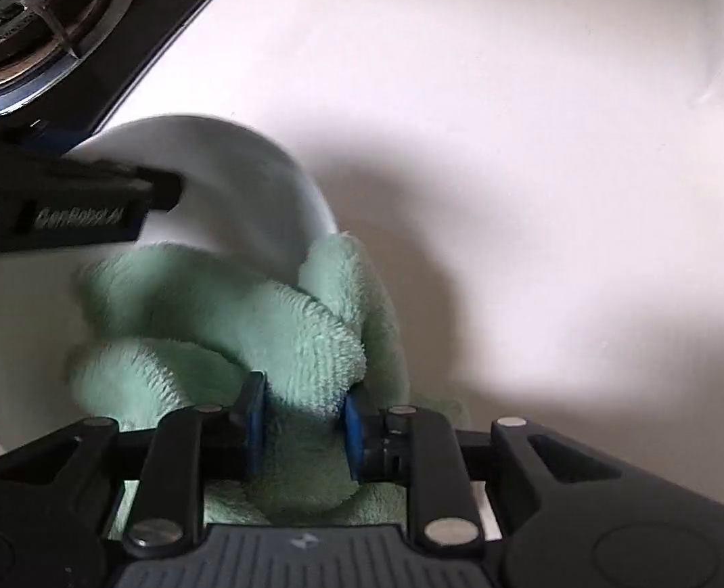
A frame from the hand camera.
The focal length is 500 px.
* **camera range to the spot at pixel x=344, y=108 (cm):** 27.8
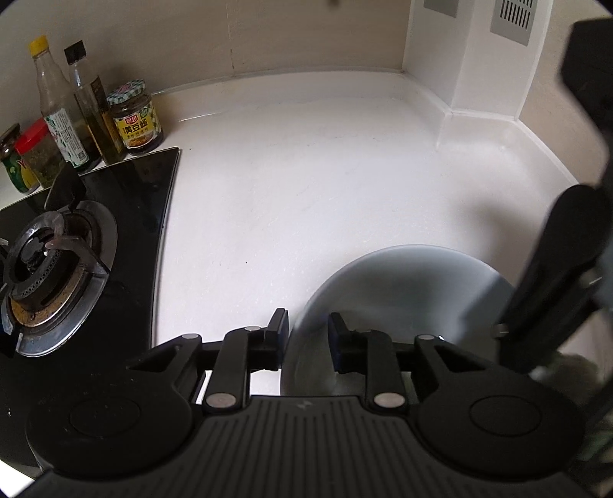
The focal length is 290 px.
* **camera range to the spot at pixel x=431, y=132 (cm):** 36.2
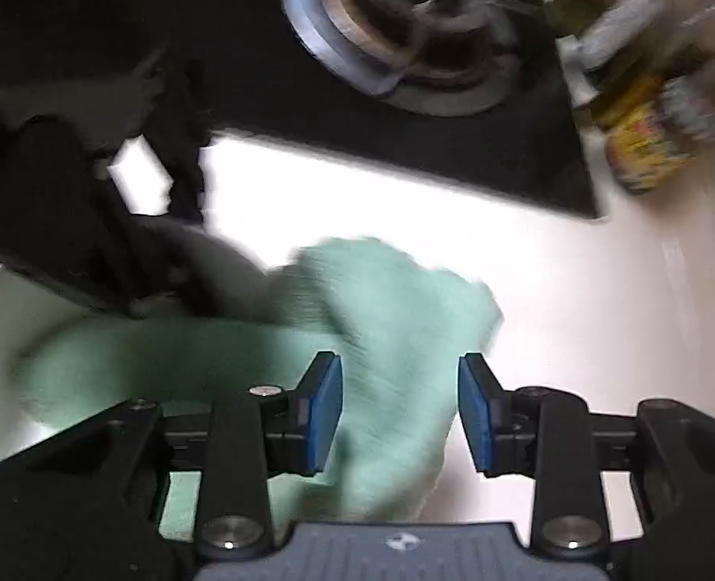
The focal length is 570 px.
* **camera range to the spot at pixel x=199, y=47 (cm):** 35.8
